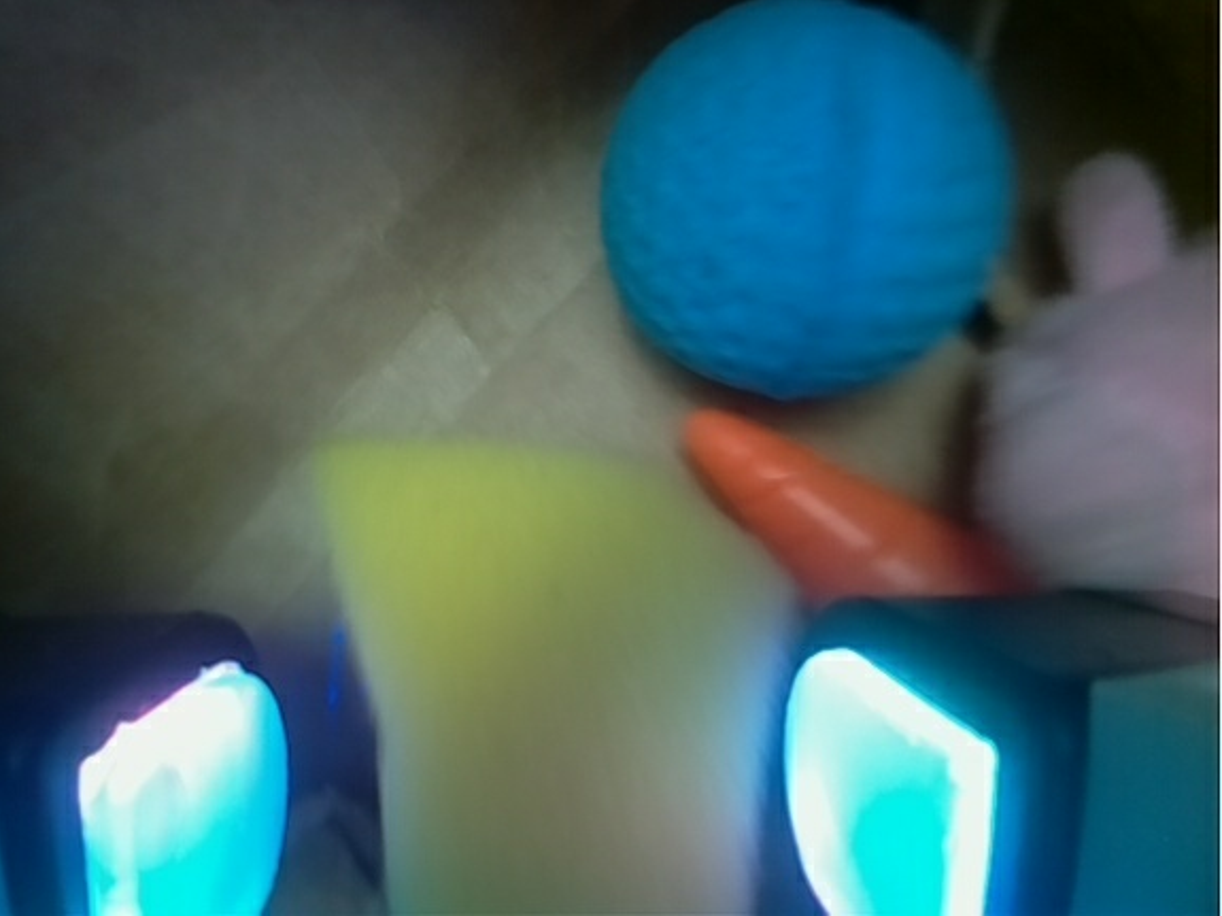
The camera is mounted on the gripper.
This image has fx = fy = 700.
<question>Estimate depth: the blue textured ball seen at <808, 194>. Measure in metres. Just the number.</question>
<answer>0.056</answer>
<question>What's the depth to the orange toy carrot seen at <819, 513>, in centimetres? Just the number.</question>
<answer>7.3</answer>
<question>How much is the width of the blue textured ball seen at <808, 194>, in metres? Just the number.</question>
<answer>0.037</answer>
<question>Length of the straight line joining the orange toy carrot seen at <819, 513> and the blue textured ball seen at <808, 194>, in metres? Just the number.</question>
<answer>0.034</answer>
